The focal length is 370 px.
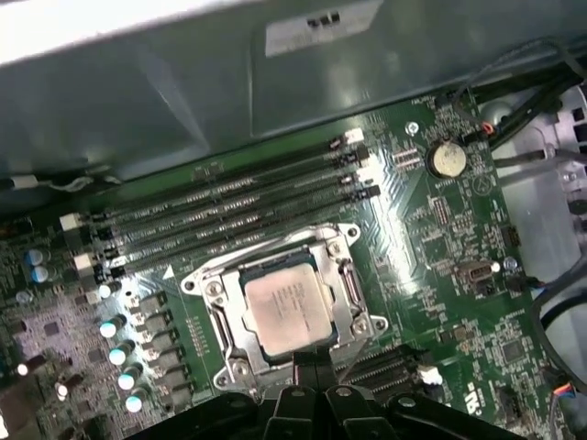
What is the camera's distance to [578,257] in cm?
23.8

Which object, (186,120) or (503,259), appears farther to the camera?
(503,259)

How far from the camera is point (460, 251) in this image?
0.704ft

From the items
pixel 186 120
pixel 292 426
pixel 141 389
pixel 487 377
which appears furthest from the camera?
pixel 487 377

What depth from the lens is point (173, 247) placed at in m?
0.195

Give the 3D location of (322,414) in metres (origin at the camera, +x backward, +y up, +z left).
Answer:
(-0.106, -0.056, -0.009)

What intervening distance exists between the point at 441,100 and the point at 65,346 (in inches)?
9.77

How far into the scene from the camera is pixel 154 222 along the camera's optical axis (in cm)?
19.3

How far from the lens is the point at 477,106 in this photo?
0.704 feet

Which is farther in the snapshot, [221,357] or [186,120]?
[221,357]

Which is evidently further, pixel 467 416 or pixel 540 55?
pixel 540 55

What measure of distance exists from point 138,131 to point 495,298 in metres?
0.213

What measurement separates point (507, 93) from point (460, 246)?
0.350ft

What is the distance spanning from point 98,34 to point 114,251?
0.157 meters

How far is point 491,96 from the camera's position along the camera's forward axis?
0.232 meters

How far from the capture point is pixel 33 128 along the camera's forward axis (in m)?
0.101

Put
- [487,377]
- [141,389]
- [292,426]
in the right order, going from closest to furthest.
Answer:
[292,426] → [141,389] → [487,377]

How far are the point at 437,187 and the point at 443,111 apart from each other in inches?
1.77

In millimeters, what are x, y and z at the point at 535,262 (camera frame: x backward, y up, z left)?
(-235, -25, -159)

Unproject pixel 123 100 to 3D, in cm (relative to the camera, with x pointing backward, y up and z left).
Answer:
(-10.0, 3.4, 4.6)

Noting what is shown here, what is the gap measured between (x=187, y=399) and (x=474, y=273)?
0.562 feet

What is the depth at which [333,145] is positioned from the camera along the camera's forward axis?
0.653 feet

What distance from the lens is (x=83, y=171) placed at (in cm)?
16.3
